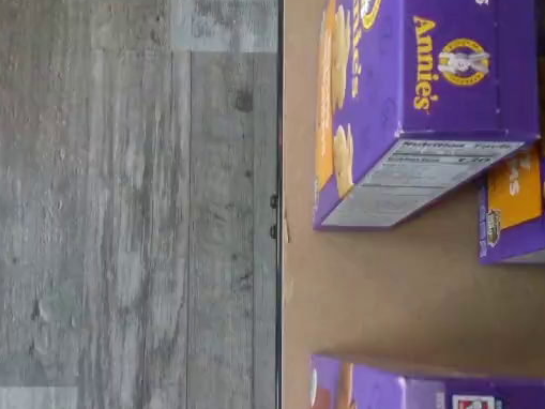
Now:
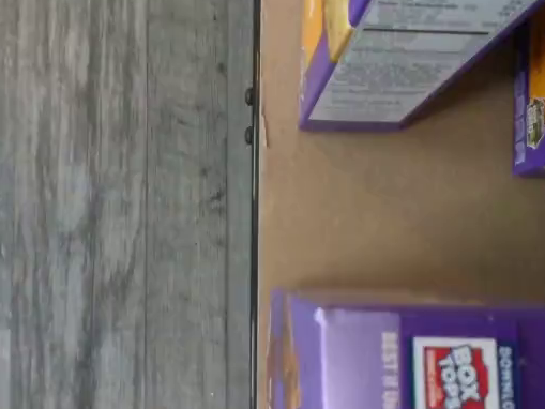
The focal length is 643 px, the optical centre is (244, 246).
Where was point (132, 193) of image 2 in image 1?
[176, 274]
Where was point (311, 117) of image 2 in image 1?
[323, 223]
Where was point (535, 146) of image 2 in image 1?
[493, 244]
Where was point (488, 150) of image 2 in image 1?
[460, 245]
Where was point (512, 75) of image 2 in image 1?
[476, 188]
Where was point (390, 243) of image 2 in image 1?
[385, 318]
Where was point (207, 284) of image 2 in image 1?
[237, 348]
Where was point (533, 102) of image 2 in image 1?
[491, 211]
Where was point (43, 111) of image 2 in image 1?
[107, 210]
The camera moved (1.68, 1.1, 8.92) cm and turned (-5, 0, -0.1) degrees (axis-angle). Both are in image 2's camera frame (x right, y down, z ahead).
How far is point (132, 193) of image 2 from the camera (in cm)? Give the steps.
Match in image 1: (176, 274)
Lens distortion: small
Without the rotation = (176, 274) rotated by (5, 0, 0.1) degrees = (176, 218)
Parallax in x = 176 - 132 = 44 px
Pixels from centre = 176 - 244 = -68 px
Depth = (focal length × move right - pixels from centre × move ahead) / parallax = (643 × 1.68 - (-68) × 8.92) / 44 = (1080.24 - (-606.56)) / 44 = 1686.8 / 44 = 38.3 cm
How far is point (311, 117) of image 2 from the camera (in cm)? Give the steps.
Match in image 1: (323, 223)
Lens distortion: small
Without the rotation = (323, 223) rotated by (5, 0, 0.1) degrees = (324, 167)
Parallax in y = 167 - 117 = 50 px
Pixels from centre = 167 - 246 = -79 px
Depth = (focal length × move down - pixels from centre × move ahead) / parallax = (643 × 1.1 - (-79) × 8.92) / 50 = (707.3 - (-704.68)) / 50 = 1411.98 / 50 = 28.2 cm
